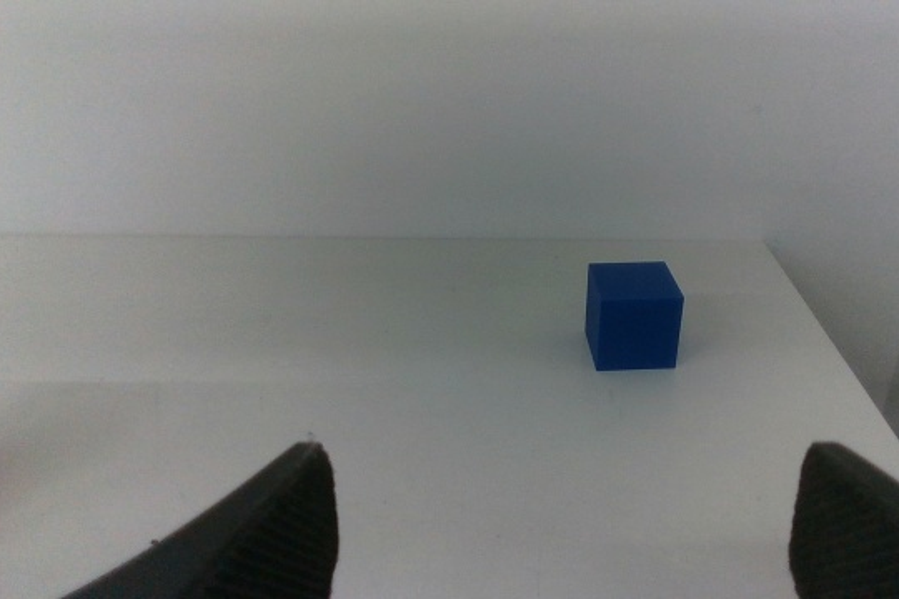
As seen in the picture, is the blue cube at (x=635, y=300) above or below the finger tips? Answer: In the picture, the blue cube at (x=635, y=300) is above the finger tips.
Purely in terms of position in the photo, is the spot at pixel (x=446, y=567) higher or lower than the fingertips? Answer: In the photo, the spot at pixel (x=446, y=567) appears lower than the fingertips.
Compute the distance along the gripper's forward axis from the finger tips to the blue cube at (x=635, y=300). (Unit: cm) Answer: 32.0 cm more.
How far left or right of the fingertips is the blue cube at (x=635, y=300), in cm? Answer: Best guess: 5.7 cm to the right.
